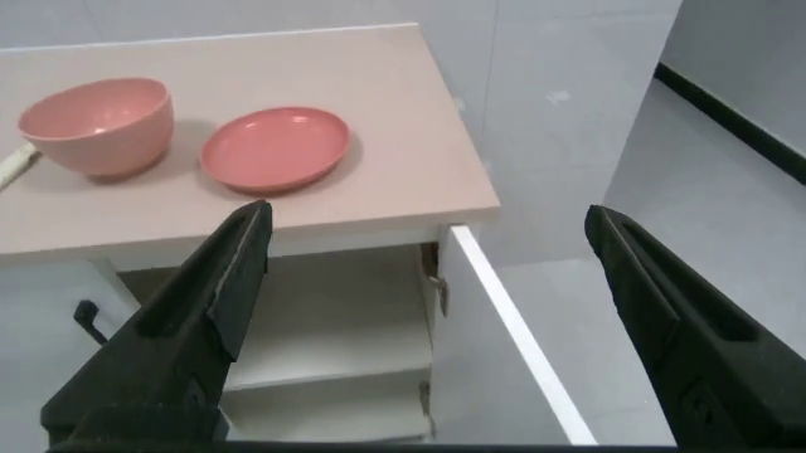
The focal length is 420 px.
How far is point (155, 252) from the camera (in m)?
0.41
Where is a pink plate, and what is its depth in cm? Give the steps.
Position in the image: (275, 149)
Endpoints: (201, 158), (348, 141)
Apparent span = sqrt((348 - 201)^2 + (158 - 141)^2) = 148 px
Actual span ≈ 16.1 cm
Depth = focal length * actual span / apparent span = 420 * 16.1 / 148 = 45.7 cm
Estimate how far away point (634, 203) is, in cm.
156.3
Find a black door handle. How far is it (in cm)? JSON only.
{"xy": [85, 313], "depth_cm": 46.0}
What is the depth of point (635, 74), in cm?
100.9
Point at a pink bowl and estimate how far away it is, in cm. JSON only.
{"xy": [107, 145], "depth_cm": 41.7}
